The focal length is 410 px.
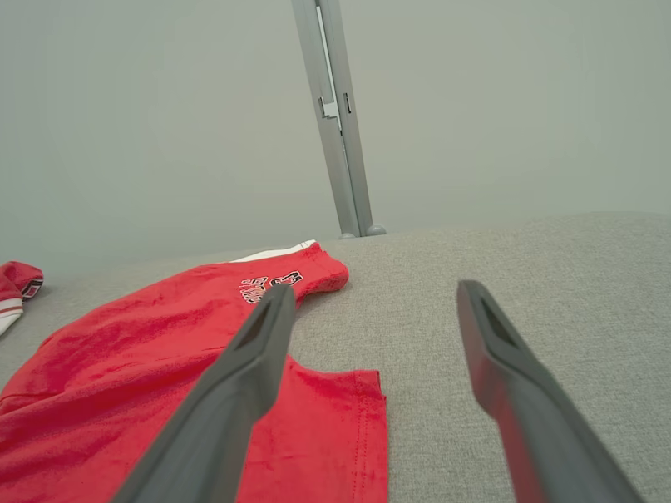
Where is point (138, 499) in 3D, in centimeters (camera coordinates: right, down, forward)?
(-2.6, 3.3, 5.5)

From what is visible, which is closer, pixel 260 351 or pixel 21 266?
pixel 260 351

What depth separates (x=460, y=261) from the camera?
39.5 cm

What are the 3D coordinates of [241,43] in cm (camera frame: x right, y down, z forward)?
(-15.3, -34.3, 68.6)

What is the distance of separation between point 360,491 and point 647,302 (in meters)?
0.260

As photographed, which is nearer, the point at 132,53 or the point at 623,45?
the point at 623,45

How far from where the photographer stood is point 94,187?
2.756 ft

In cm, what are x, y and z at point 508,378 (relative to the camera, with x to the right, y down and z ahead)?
(3.2, 2.3, 7.2)

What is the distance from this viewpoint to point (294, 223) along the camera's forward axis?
2.684ft

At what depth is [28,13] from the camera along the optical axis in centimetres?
70.5

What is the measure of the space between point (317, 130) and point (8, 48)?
56.5 centimetres

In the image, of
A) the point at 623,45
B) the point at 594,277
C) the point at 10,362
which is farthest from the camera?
the point at 623,45

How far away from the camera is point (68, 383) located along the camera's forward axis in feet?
0.944

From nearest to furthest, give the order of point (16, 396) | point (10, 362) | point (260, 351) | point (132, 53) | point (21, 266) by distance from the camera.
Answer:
point (260, 351) < point (16, 396) < point (10, 362) < point (21, 266) < point (132, 53)

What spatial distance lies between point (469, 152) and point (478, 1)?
9.25 inches

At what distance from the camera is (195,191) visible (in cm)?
81.5

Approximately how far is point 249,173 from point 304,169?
0.105 metres

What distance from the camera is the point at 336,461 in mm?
217

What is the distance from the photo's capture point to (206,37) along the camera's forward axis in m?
0.688

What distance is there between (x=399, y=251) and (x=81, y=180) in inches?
28.02

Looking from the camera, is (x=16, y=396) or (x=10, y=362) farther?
(x=10, y=362)

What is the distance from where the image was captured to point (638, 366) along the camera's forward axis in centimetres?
24.5
